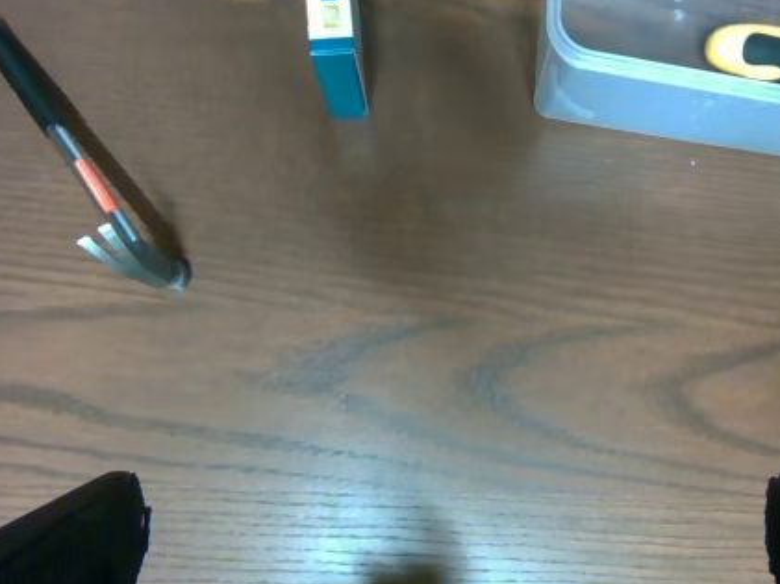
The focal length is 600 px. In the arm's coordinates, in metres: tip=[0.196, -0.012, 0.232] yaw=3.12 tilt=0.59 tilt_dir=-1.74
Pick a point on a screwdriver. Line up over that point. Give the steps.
Screwdriver: at (760, 52)
Going straight down, the gripper lands at: (424, 401)
Offset right in the picture ≈ 0.188 m
Offset up in the picture ≈ 0.199 m
Picture right, in the arm's axes = (cos(yaw), sin(yaw)) = (cos(3.12), sin(3.12)) = (-1.000, 0.022)
Picture up, in the arm's axes = (-sin(yaw), cos(yaw)) = (-0.022, -1.000)
Move = offset right × picture right + offset up × picture up = 0.188 × (-1.000, 0.022) + 0.199 × (-0.022, -1.000) = (-0.192, -0.195) m
New position = tip + move = (0.196, -0.012) + (-0.192, -0.195) = (0.004, -0.207) m
Length of the move = √((-0.192)² + (-0.195)²) = 0.274 m
Lined up before the move (within 0.02 m)? 0.274 ≥ 0.02, so no
